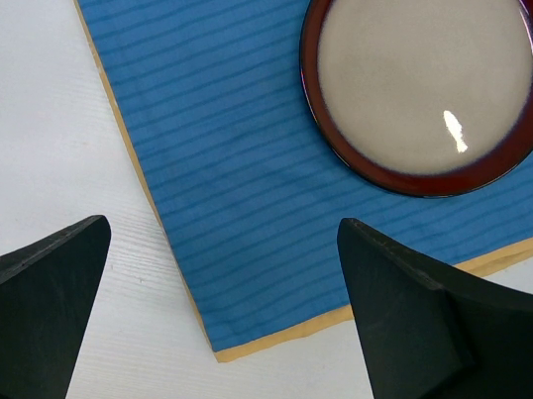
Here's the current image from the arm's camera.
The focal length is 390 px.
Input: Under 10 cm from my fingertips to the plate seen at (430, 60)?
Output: No.
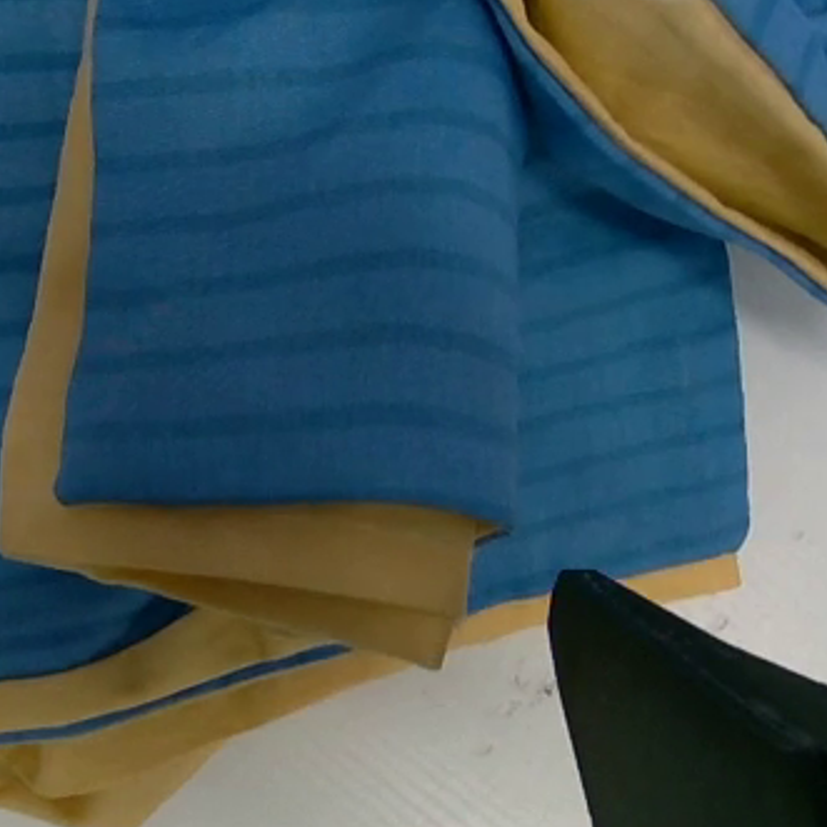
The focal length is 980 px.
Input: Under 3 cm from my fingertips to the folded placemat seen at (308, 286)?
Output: No.
